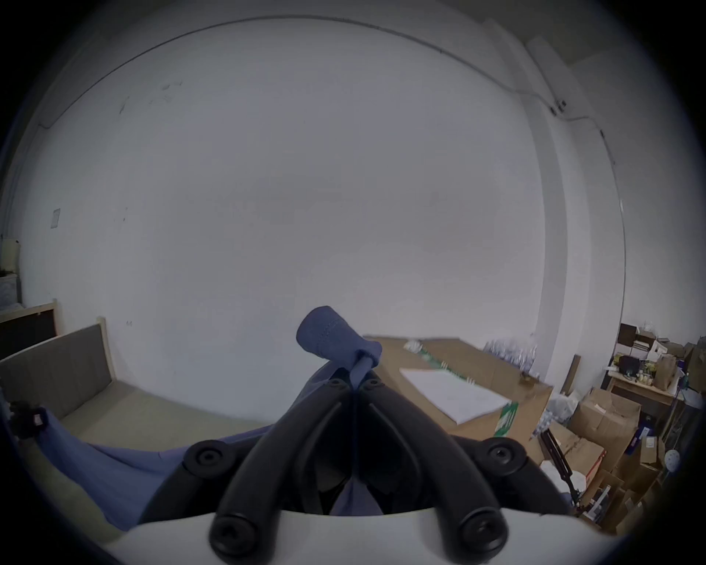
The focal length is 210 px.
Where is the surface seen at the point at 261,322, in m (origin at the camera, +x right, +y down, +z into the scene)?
(-0.393, 0.168, 0.834)

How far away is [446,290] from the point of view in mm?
998

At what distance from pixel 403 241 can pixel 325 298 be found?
1.424ft

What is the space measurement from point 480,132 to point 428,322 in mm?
1283

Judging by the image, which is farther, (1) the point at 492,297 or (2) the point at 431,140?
(1) the point at 492,297

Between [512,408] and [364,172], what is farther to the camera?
[364,172]

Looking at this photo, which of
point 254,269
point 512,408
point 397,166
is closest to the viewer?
point 512,408

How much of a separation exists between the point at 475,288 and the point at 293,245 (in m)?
0.969

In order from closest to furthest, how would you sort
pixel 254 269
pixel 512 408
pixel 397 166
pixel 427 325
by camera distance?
pixel 512 408 < pixel 254 269 < pixel 397 166 < pixel 427 325

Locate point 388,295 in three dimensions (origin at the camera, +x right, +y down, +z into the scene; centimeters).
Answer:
(16.0, 5.8, 93.8)

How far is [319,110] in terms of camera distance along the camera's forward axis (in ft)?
2.610

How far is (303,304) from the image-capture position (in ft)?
2.843

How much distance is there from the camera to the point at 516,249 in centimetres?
109.9

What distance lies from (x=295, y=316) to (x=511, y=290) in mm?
1310

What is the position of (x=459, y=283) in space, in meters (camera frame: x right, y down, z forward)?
(0.562, 0.003, 1.011)

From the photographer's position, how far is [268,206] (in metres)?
0.802

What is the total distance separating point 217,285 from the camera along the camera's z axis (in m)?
0.781

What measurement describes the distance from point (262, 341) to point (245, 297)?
0.205 metres

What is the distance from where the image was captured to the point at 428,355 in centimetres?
77.1

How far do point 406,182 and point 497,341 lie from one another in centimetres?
110.6

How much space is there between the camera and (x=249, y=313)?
0.821 metres

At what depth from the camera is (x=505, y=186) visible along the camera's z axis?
3.423 ft

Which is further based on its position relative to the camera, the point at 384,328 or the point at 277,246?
the point at 384,328
